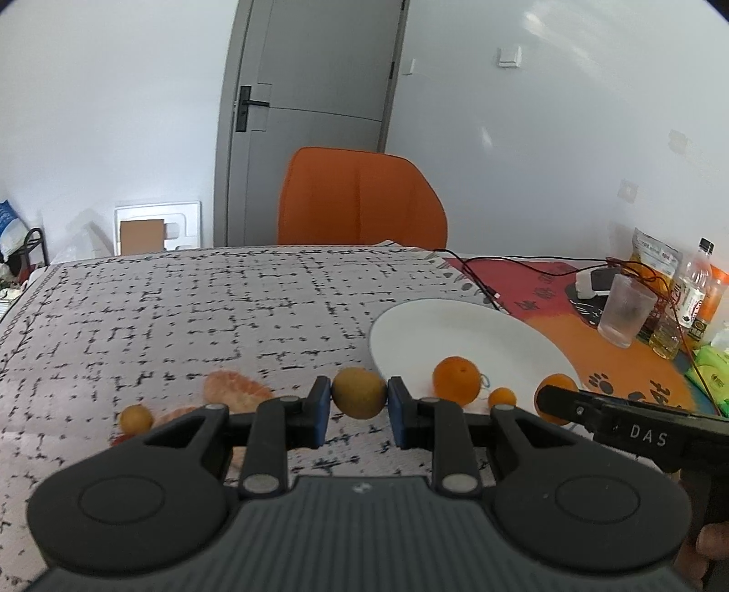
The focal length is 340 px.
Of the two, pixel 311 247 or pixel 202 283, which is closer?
pixel 202 283

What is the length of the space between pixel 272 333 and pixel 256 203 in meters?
1.470

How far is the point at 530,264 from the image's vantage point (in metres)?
0.718

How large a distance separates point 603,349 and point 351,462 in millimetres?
432

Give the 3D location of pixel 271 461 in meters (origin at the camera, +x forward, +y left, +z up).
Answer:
(0.067, 0.020, -0.035)

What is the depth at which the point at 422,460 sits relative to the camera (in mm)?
223

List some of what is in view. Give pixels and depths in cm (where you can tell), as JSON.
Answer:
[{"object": "white plate", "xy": [401, 328], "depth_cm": 32.9}, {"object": "small yellow fruit", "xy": [136, 418], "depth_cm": 18.5}, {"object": "tiny orange fruit", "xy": [502, 397]}, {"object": "greenish-brown fruit", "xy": [359, 393], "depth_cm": 13.7}, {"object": "orange chair", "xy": [360, 201], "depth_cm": 85.7}, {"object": "patterned tablecloth", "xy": [182, 310], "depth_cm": 33.3}]

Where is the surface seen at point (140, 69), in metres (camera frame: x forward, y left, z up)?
(1.036, 1.030, 1.094)

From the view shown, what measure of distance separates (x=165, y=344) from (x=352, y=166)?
2.294 feet

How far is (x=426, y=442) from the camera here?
0.097m

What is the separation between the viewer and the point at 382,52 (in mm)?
1439

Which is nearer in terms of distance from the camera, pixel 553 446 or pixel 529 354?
pixel 553 446

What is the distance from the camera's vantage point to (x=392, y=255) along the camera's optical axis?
1.879 ft

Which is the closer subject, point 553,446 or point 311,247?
point 553,446

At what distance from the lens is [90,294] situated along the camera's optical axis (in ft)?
1.078

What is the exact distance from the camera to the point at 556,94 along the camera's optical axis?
2.466 ft

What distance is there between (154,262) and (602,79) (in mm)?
1123

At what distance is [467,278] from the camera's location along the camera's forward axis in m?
0.543
